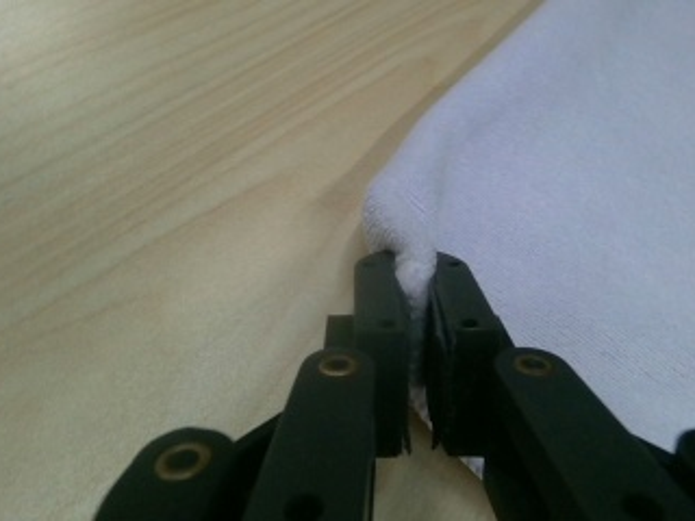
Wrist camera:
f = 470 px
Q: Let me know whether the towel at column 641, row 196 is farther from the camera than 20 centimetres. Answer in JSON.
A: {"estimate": false}
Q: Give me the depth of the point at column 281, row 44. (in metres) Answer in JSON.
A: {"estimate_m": 0.153}
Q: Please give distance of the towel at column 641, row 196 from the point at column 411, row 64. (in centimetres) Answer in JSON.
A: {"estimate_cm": 9.0}
